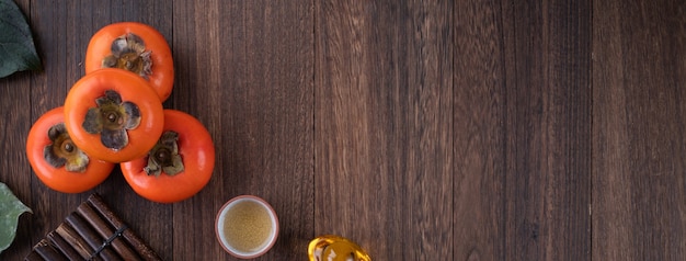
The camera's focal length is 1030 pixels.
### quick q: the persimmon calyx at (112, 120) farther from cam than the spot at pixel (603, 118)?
no

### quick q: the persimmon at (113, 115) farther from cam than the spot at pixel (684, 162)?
no

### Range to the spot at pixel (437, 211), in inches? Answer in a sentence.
The camera sees the spot at pixel (437, 211) at a depth of 37.0 in.

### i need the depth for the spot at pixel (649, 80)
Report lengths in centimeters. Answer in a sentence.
Measured from the camera, the spot at pixel (649, 80) is 94.2 cm away.

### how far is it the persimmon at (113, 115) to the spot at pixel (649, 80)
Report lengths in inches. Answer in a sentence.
In the real scene, the persimmon at (113, 115) and the spot at pixel (649, 80) are separated by 18.8 in, point to point.

